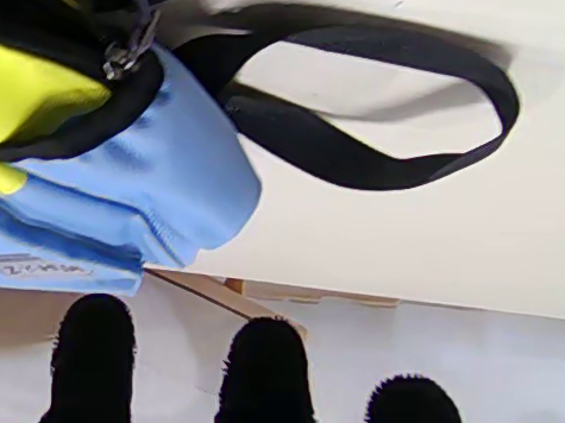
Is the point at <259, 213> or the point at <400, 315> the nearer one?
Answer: the point at <259, 213>
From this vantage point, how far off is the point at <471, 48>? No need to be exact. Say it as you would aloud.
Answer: twenty-six centimetres
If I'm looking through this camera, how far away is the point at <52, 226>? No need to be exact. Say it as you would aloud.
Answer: twenty-two centimetres
